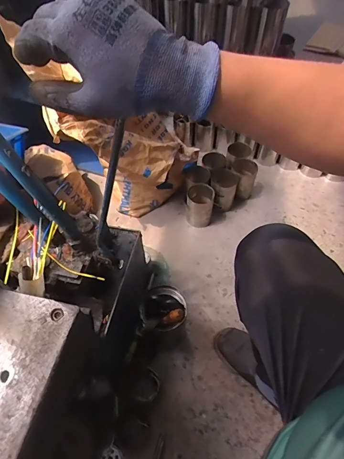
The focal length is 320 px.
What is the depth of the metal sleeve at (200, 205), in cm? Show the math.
Edge pixels: (200, 183), (200, 227)
True span ≈ 15.3 cm
Span in pixels = 227 − 183 = 44 px
Depth = focal length × true span / span in pixels = 320 × 15.3 / 44 = 111.3 cm
